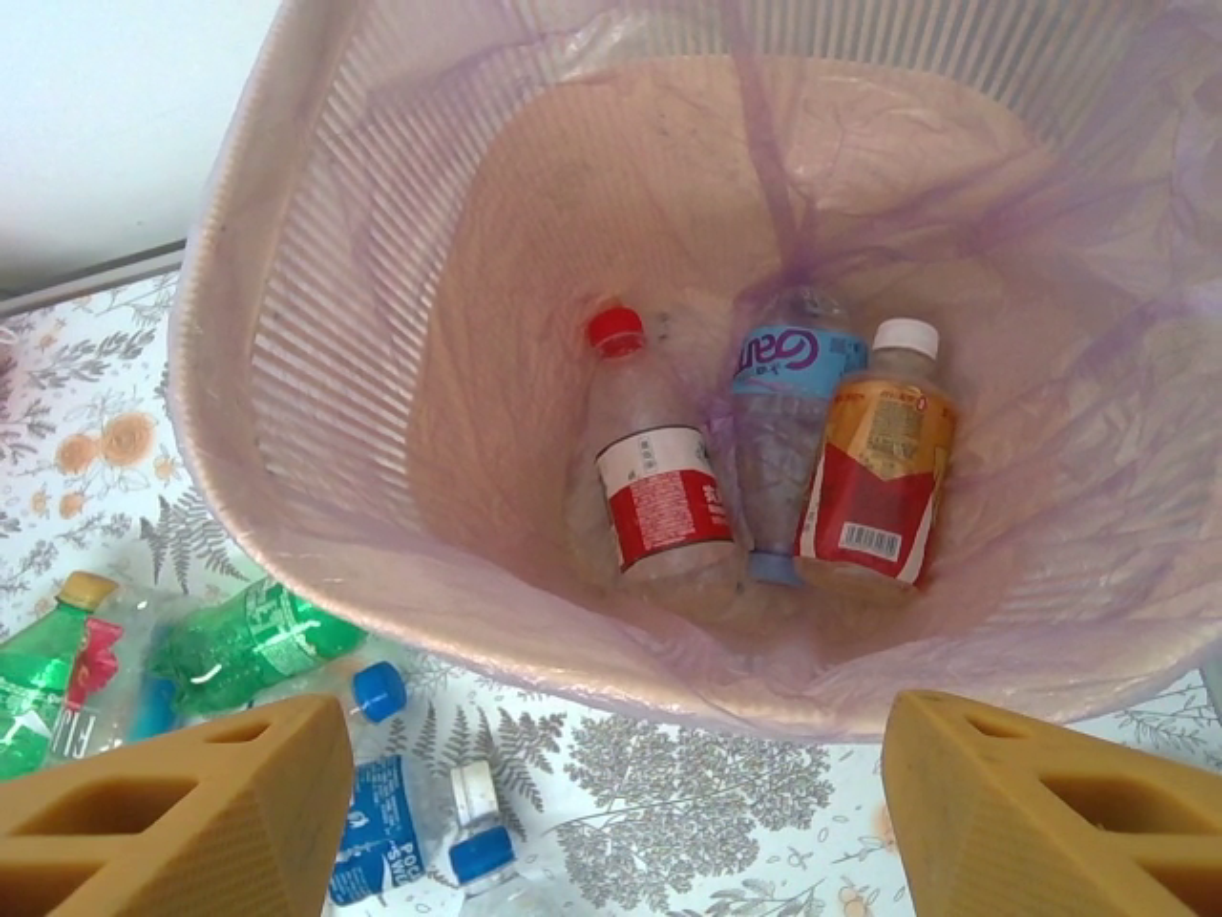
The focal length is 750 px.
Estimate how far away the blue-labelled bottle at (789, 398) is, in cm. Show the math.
True size ≈ 13.5 cm
Edge pixels: (749, 532), (820, 296)
Apparent size = √((820 - 749)² + (532 - 296)²) = 246 px
Depth = focal length × true size / apparent size = 750 × 13.5 / 246 = 41.2 cm
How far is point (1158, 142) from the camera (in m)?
0.21
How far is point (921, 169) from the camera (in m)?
0.31
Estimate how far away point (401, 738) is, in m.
0.44
